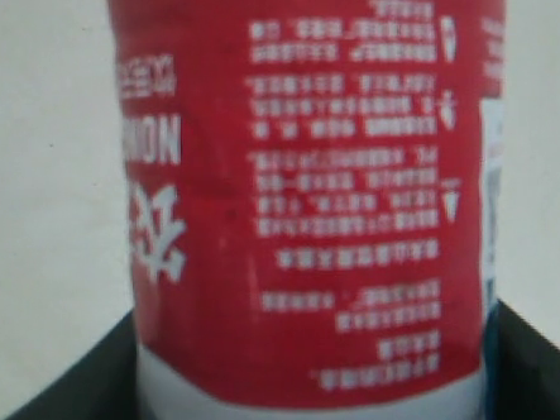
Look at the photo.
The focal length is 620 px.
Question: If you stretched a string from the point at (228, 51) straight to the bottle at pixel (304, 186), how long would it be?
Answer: 1.8 cm

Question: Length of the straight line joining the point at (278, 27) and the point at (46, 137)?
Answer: 19.0 cm

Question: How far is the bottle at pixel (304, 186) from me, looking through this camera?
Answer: 7.3 cm

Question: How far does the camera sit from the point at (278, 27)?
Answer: 7.0 cm

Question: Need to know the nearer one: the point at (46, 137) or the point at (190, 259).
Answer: The point at (190, 259)

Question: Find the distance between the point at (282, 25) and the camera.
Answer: 7.0 cm

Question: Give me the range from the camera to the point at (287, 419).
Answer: 7.7 cm

